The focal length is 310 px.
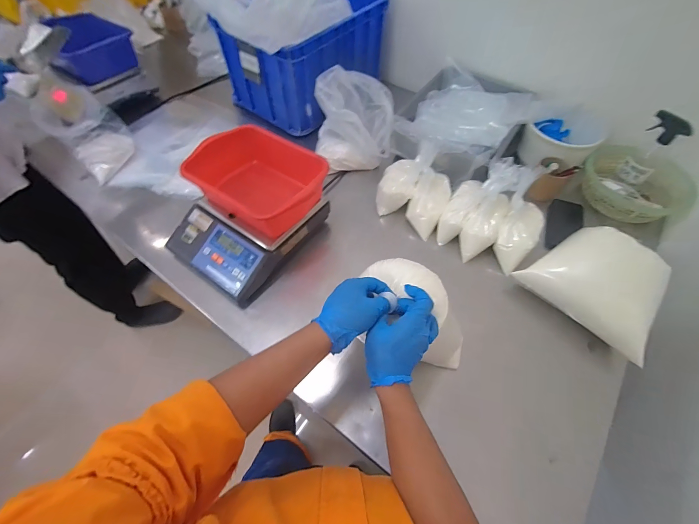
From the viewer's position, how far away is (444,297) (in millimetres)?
506

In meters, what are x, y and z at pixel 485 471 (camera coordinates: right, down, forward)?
(0.260, 0.402, 0.590)

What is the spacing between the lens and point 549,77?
3.246ft

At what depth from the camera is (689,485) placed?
2.061ft

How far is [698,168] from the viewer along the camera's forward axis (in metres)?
0.782

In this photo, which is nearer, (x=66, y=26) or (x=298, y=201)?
(x=298, y=201)

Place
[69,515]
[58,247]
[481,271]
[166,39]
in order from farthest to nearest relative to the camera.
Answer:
[166,39], [58,247], [481,271], [69,515]

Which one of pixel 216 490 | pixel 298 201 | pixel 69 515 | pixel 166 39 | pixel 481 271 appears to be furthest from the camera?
pixel 166 39

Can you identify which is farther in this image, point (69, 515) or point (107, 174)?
point (107, 174)

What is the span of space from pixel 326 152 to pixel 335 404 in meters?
0.676

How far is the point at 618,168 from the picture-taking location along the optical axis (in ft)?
2.787

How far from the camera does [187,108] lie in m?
1.130

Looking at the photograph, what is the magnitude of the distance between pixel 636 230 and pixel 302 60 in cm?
102.2

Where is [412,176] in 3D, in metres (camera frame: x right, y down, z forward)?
(0.166, -0.223, 0.805)

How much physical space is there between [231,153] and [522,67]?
1.013m

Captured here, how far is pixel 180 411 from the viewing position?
0.990 ft

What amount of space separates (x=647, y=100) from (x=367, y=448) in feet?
3.429

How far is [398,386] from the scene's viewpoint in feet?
1.348

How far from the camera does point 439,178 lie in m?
0.802

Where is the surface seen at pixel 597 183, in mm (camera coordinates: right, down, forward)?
(664, -210, 825)

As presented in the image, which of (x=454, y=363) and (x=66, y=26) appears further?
(x=66, y=26)

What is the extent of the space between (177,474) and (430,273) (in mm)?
432

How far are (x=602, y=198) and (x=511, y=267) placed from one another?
0.360 meters
